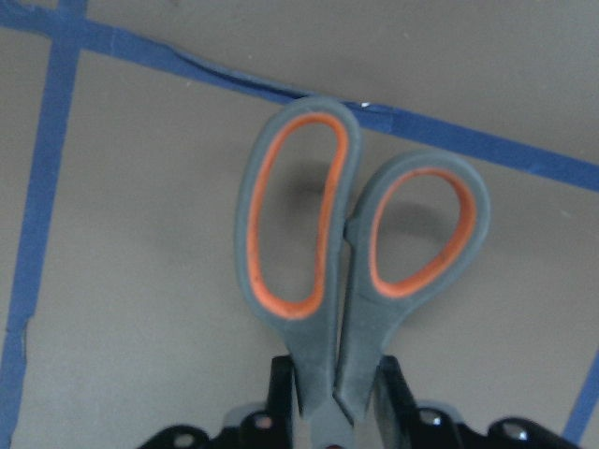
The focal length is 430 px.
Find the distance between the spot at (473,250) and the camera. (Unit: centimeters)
17.2 cm.

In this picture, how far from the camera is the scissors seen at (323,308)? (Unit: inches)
5.8 in.

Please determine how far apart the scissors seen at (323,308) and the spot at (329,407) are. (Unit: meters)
0.038 m.

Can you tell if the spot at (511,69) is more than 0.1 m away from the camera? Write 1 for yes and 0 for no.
1

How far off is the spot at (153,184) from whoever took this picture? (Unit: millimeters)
162 mm.

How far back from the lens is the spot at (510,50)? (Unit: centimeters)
16.0 cm.

